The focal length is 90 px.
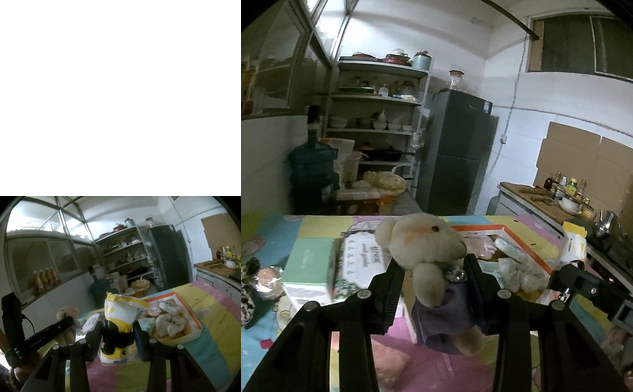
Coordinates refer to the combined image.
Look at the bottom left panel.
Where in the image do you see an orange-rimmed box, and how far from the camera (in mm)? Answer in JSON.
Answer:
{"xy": [194, 319], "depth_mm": 185}

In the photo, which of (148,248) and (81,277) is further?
(148,248)

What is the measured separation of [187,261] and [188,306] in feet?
6.40

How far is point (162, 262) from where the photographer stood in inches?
62.93

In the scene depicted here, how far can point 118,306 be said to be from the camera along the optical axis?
0.328 ft

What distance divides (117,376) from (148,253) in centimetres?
198.1

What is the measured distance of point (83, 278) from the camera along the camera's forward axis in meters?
1.10

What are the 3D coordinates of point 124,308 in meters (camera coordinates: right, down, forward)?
(0.007, 0.010, 0.099)

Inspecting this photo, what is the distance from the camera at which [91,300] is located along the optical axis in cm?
113.4

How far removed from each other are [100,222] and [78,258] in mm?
1480

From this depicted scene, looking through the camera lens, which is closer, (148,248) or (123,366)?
(123,366)

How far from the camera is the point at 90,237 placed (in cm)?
193.6

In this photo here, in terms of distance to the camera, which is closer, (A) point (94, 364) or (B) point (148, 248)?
(A) point (94, 364)

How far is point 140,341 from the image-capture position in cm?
7.6

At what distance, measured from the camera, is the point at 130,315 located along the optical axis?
9.8 centimetres

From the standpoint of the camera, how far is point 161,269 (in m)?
1.83

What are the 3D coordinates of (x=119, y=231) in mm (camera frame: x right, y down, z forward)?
(23, -1434, 1578)

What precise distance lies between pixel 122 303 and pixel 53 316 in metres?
0.67
